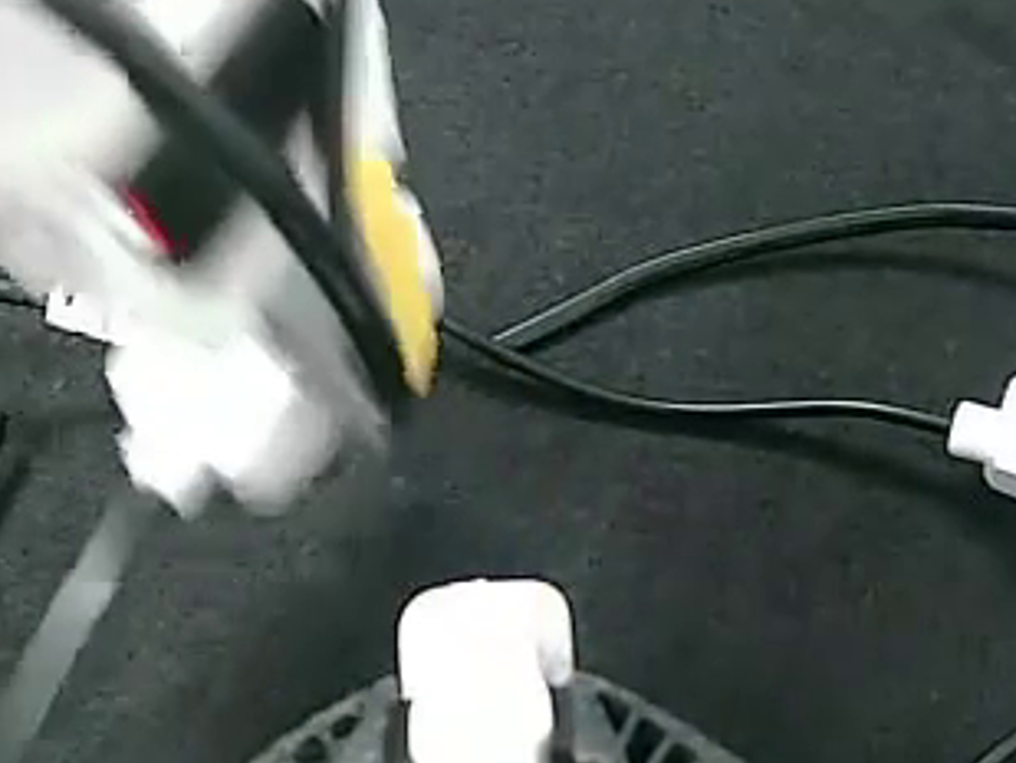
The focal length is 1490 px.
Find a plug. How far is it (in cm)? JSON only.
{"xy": [481, 682], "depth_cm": 13.1}
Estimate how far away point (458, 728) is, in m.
0.13
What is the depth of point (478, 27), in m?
0.34
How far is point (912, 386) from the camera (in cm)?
28.7
